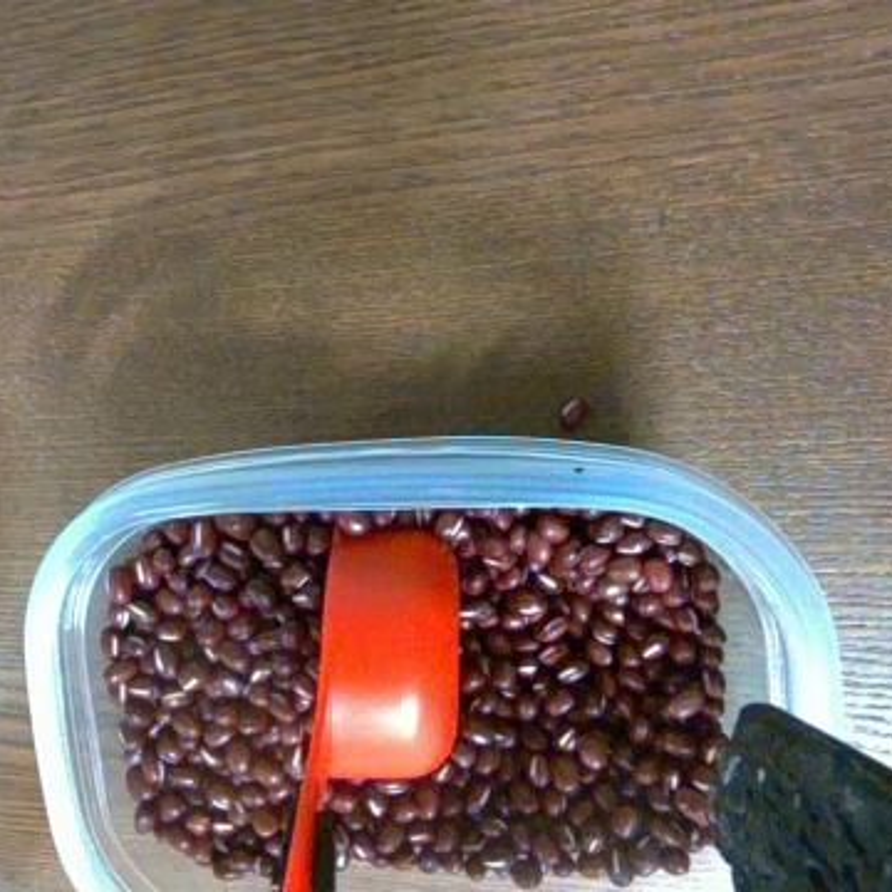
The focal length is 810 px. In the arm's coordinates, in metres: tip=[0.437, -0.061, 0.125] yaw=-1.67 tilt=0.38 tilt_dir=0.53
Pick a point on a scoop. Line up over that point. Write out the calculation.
Scoop: pixel (392, 590)
Where the gripper would land: (427, 572)
Error right in the picture ≈ -0.006 m
Error up in the picture ≈ -0.003 m
Picture right, in the arm's axes = (cos(yaw), sin(yaw)) = (cos(-1.67), sin(-1.67)) = (-0.099, -0.995)
Picture up, in the arm's axes = (-sin(yaw), cos(yaw)) = (0.995, -0.099)
Move = error right * picture right + error up * picture up = -0.006 * (-0.099, -0.995) + (-0.003) * (0.995, -0.099) = (-0.002, 0.006) m
Goal = tip + move = (0.437, -0.061) + (-0.002, 0.006) = (0.435, -0.055) m
Length of the move = sqrt((-0.002)^2 + 0.006^2) = 0.006 m
Already lined up (within 0.02 m)? 0.006 < 0.02, so yes
